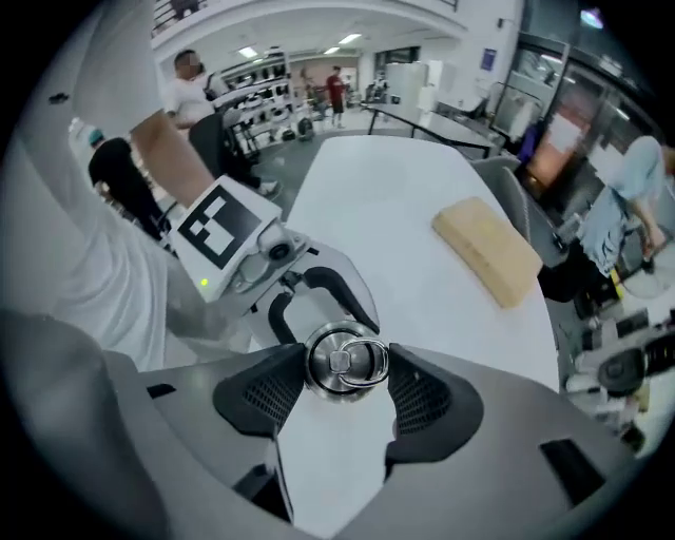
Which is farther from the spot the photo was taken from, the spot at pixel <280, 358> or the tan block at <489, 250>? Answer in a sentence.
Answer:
The tan block at <489, 250> is further.
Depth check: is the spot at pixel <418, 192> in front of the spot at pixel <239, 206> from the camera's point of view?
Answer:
no
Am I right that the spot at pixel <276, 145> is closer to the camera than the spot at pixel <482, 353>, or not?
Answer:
no
